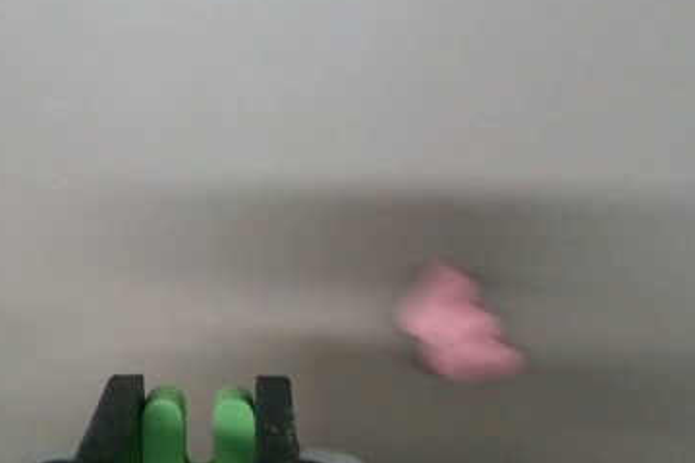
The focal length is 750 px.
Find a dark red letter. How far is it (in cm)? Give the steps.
Pixel: (460, 325)
Endpoints: (419, 276), (485, 380)
Apparent span = √((485 - 419)² + (380 - 276)²) = 123 px
Physical span ≈ 4.2 cm
Depth = focal length × physical span / apparent span = 750 × 4.2 / 123 = 25.6 cm
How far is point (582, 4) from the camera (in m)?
0.234
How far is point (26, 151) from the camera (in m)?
0.257
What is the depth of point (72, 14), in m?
0.252
